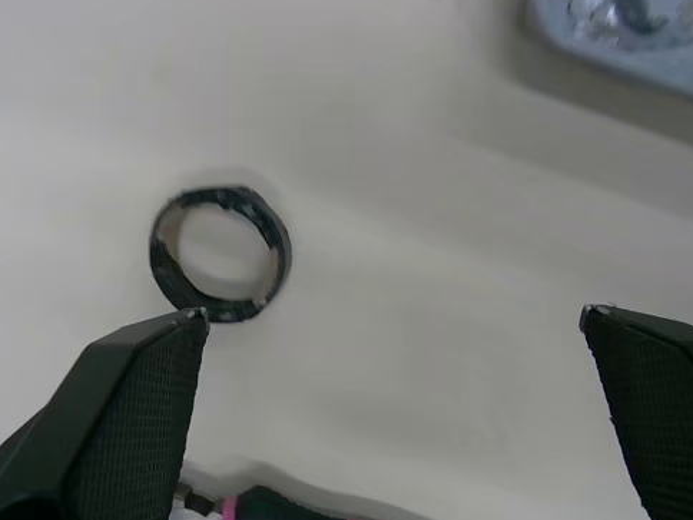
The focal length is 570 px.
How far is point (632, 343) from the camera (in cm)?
8.7
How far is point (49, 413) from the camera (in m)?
0.06
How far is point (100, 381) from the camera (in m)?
0.07
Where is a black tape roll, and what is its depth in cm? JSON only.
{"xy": [238, 199], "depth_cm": 17.0}
